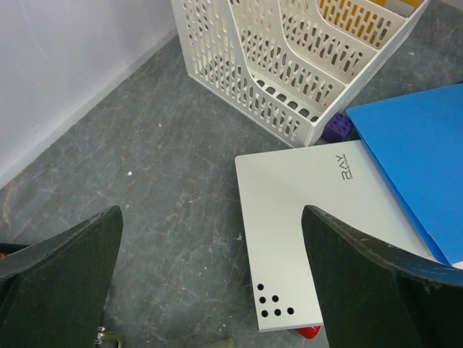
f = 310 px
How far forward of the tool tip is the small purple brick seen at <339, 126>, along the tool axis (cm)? about 27.0 cm
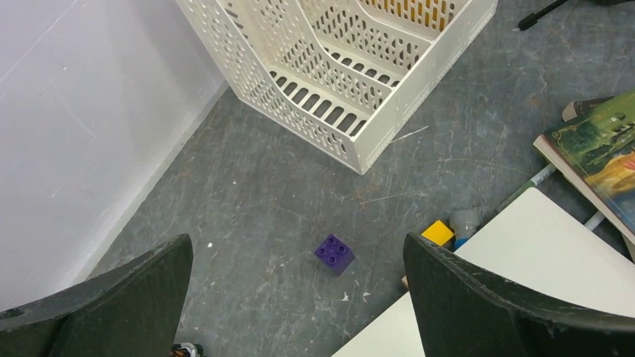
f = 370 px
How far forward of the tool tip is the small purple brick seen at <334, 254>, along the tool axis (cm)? about 14.0 cm
